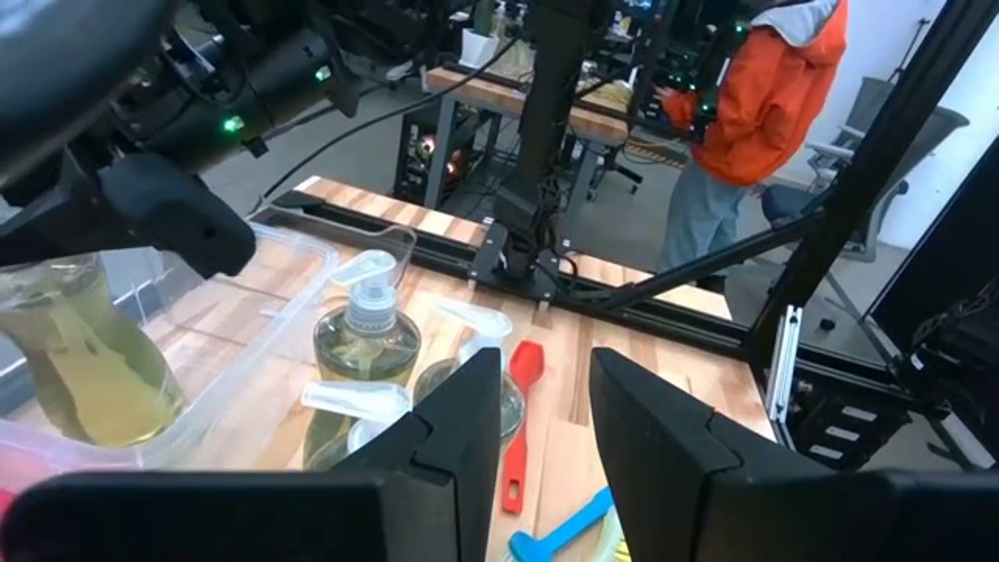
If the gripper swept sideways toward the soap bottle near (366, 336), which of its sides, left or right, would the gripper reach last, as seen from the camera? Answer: left
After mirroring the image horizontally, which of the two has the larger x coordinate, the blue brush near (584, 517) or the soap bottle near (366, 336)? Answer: the soap bottle
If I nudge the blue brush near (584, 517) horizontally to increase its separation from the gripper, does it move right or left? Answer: right
